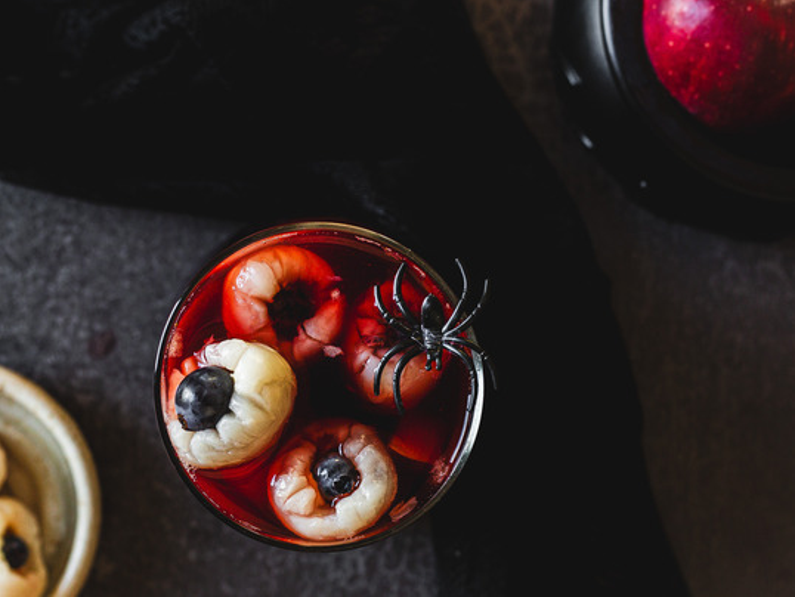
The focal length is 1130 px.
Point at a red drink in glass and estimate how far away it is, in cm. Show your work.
Position in the image: (324, 373)
Endpoints: (241, 240), (413, 520)
Apparent span = sqrt((413 - 241)^2 + (520 - 240)^2) = 329 px
Actual span: about 8.5 cm
Distance = focal length * actual span / apparent span = 1130 * 8.5 / 329 = 29.2 cm
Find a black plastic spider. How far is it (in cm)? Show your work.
Position in the image: (430, 334)
Endpoints: (384, 353), (467, 327)
Apparent span = sqrt((467 - 384)^2 + (353 - 327)^2) = 87 px
Actual span: about 2.1 cm
Distance = focal length * actual span / apparent span = 1130 * 2.1 / 87 = 27.3 cm
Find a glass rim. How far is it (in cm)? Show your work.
Position in the image: (244, 244)
Endpoints: (238, 232), (392, 534)
Apparent span = sqrt((392 - 238)^2 + (534 - 232)^2) = 339 px
Actual span: about 8.8 cm
Distance = focal length * actual span / apparent span = 1130 * 8.8 / 339 = 29.3 cm
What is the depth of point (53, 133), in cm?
39.2
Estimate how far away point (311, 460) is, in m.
0.284
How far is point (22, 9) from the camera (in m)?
0.397
